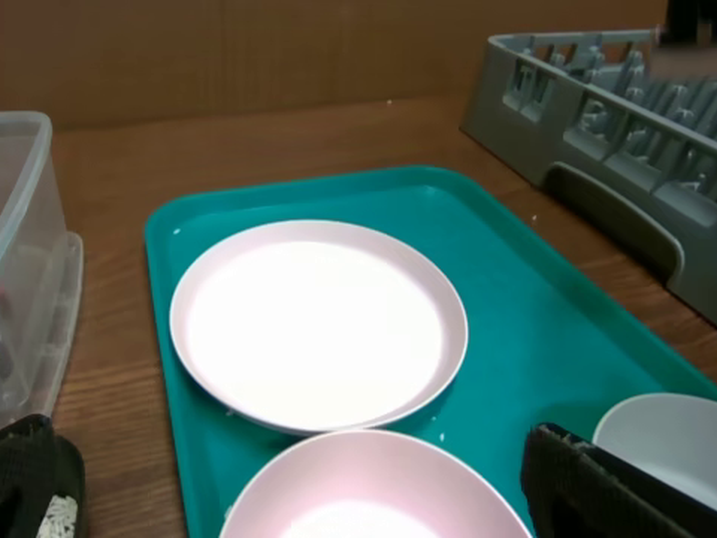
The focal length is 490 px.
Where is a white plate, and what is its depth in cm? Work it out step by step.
Location: (318, 323)
Endpoints: (173, 340), (463, 309)
Span in pixels = √((463 − 173)² + (340 − 309)²) = 292 px
True span ≈ 18.1 cm
Depth = focal length × true span / span in pixels = 490 × 18.1 / 292 = 30.4 cm
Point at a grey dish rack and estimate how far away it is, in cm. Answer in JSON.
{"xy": [631, 142], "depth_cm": 39.8}
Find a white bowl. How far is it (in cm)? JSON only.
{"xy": [362, 483], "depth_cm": 21.4}
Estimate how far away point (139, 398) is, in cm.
27.8
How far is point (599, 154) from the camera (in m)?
0.42
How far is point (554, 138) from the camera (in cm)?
46.2
